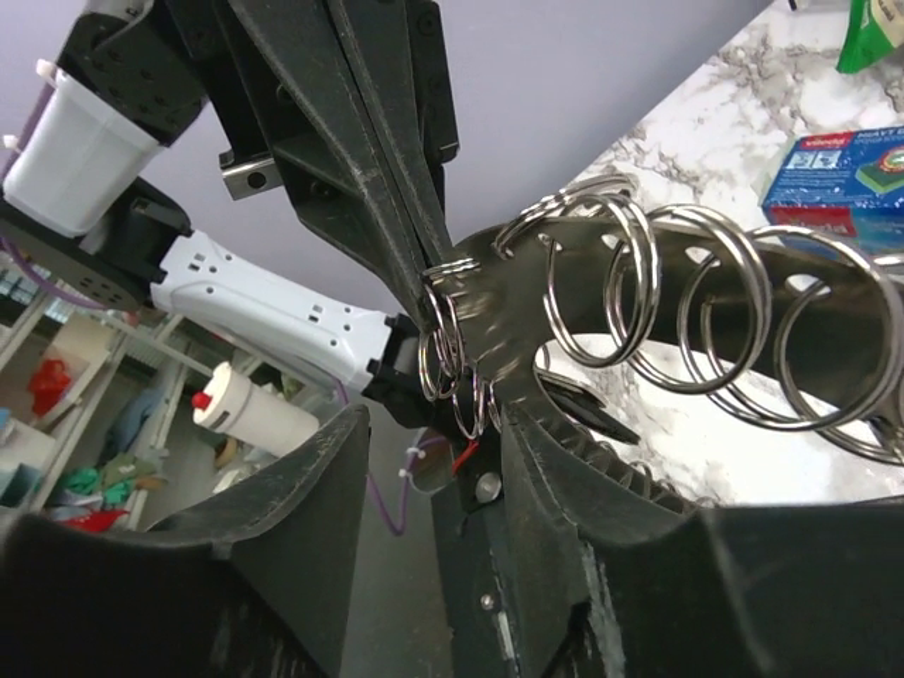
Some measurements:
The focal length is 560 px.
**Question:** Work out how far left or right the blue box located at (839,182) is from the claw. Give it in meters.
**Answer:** right 0.250

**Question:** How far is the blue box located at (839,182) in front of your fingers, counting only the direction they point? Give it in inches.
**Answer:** 8.5

